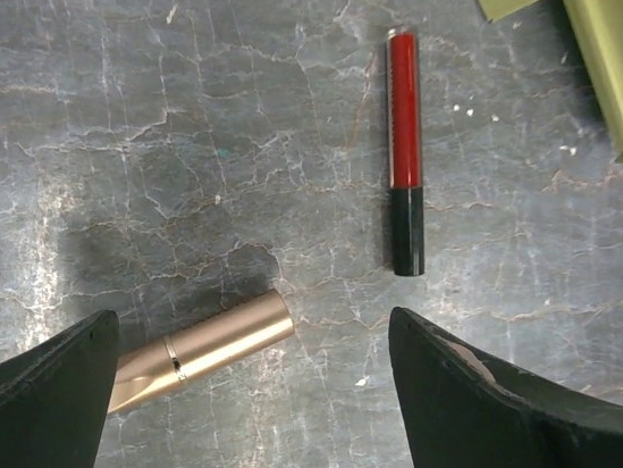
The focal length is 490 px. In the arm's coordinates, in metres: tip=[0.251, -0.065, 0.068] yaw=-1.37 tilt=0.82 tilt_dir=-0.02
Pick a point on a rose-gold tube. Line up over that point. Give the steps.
Rose-gold tube: at (207, 345)
Going straight down, the gripper lands at: (221, 293)
Error right in the image ≈ -0.009 m
Error up in the image ≈ -0.018 m
Image right, in the arm's axes = (cos(yaw), sin(yaw)) = (cos(-1.37), sin(-1.37)) = (0.199, -0.980)
Image up, in the arm's axes = (-sin(yaw), cos(yaw)) = (0.980, 0.199)
Move = error right × image right + error up × image up = -0.009 × (0.199, -0.980) + (-0.018) × (0.980, 0.199) = (-0.019, 0.005) m
Target = tip + move = (0.251, -0.065) + (-0.019, 0.005) = (0.232, -0.060) m
Distance to move = √((-0.019)² + 0.005²) = 0.01965 m
Lined up to begin with (within 0.02 m)? 0.01965 < 0.02, so yes
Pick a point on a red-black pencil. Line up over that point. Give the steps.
Red-black pencil: at (405, 151)
Going straight down, the gripper lands at: (221, 293)
Error right in the image ≈ 0.076 m
Error up in the image ≈ 0.058 m
Image right, in the arm's axes = (cos(yaw), sin(yaw)) = (cos(-1.37), sin(-1.37)) = (0.199, -0.980)
Image up, in the arm's axes = (-sin(yaw), cos(yaw)) = (0.980, 0.199)
Move = error right × image right + error up × image up = 0.076 × (0.199, -0.980) + 0.058 × (0.980, 0.199) = (0.072, -0.063) m
Target = tip + move = (0.251, -0.065) + (0.072, -0.063) = (0.323, -0.128) m
Distance to move = √(0.072² + (-0.063)²) = 0.096 m
Lined up to begin with (within 0.02 m)? 0.096 ≥ 0.02, so no
